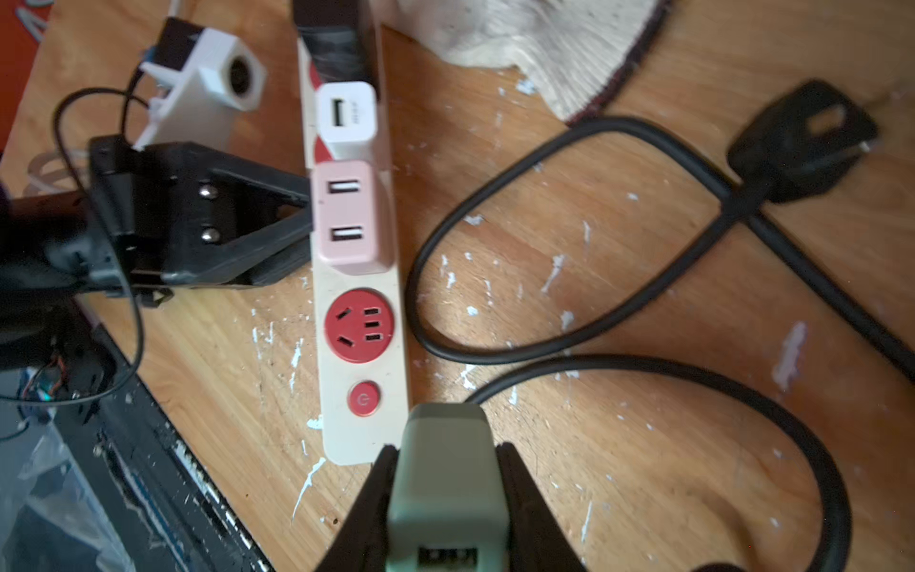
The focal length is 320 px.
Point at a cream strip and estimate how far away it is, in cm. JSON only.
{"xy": [342, 431], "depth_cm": 17.1}
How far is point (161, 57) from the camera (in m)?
0.183
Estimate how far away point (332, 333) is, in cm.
16.7
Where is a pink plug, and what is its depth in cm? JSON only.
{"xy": [346, 218], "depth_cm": 13.1}
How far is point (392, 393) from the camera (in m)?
0.169
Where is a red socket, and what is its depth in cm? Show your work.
Position in the image: (360, 326)
Opposite edges: (343, 294), (376, 359)
Span in pixels = √((376 - 343)² + (359 - 294)²) = 73 px
Physical span ≈ 3.6 cm
Depth = focal length · physical span / span in pixels = 320 · 3.6 / 73 = 15.8 cm
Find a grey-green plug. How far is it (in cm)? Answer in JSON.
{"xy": [445, 475], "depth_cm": 7.2}
